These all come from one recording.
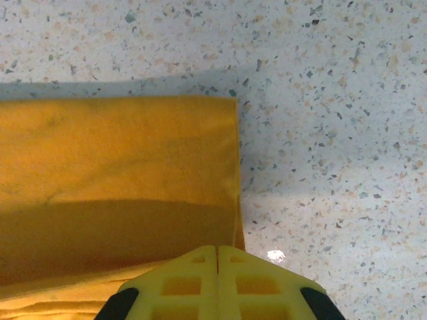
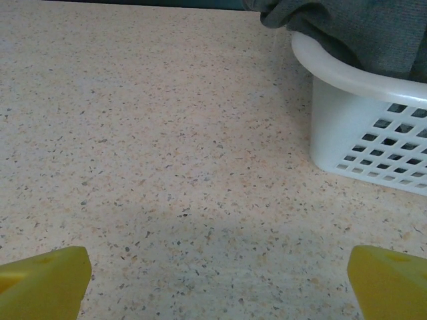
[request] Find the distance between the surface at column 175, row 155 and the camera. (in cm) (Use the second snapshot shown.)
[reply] The distance between the lens and the surface at column 175, row 155 is 21.6 centimetres.
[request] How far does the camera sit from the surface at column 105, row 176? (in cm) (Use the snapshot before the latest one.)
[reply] The estimated depth of the surface at column 105, row 176 from the camera is 11.4 centimetres.
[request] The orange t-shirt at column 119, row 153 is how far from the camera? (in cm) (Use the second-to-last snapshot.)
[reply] The photo places the orange t-shirt at column 119, row 153 at a depth of 11.2 centimetres.
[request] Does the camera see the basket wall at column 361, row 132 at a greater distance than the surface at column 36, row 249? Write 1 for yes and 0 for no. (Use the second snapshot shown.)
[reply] 0
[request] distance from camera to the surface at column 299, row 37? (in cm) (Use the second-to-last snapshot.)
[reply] The depth of the surface at column 299, row 37 is 10.6 centimetres.
